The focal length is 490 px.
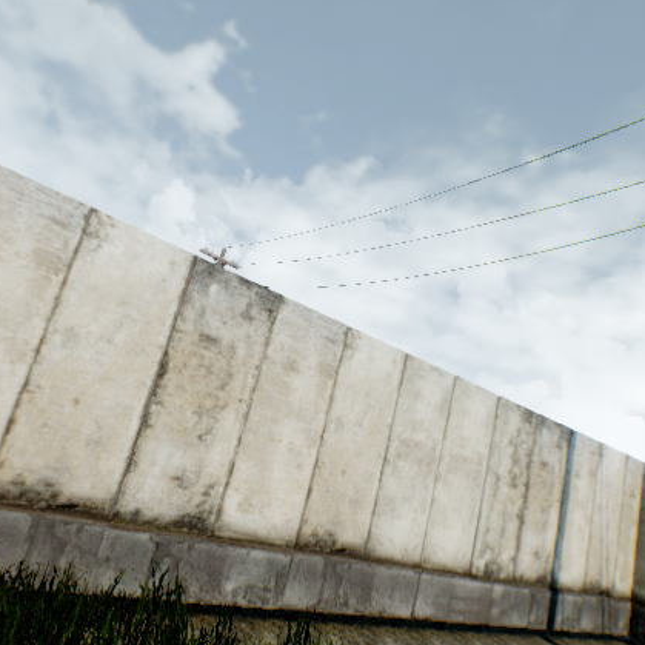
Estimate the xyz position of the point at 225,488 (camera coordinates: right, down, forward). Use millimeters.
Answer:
(-1157, 1927, 5717)

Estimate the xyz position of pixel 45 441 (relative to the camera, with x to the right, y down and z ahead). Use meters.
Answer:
(-2.68, 1.14, 4.49)

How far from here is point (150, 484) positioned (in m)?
5.15

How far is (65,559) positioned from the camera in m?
4.57

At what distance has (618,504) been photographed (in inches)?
462

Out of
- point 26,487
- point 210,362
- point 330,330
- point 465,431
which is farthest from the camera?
point 465,431

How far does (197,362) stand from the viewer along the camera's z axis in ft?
18.1

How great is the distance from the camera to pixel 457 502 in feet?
27.4

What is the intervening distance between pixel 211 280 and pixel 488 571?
688cm

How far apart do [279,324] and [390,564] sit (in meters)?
3.90

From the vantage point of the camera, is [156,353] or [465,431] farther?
[465,431]

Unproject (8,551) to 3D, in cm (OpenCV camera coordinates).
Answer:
(-288, 210, 426)

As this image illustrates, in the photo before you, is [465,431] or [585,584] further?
[585,584]

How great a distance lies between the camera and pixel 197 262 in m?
5.53

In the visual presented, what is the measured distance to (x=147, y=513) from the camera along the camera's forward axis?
5.12 meters

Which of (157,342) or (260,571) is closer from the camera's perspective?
(157,342)

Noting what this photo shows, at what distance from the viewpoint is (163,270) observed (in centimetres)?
527

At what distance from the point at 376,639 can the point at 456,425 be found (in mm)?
3300

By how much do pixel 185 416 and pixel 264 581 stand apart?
227cm

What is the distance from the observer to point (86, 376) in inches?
187

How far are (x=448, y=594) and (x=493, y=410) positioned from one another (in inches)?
119

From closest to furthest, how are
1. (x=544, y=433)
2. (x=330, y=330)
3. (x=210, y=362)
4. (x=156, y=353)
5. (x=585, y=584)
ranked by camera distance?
(x=156, y=353) → (x=210, y=362) → (x=330, y=330) → (x=544, y=433) → (x=585, y=584)

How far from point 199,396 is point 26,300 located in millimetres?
2088
